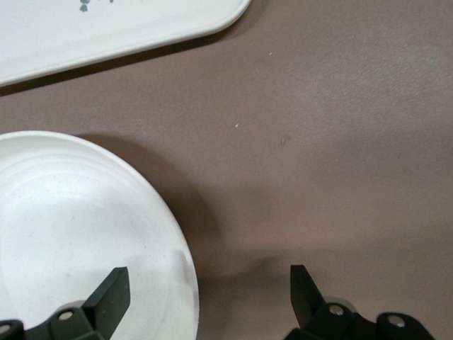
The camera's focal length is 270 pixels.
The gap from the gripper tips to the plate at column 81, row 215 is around 9.2 cm.
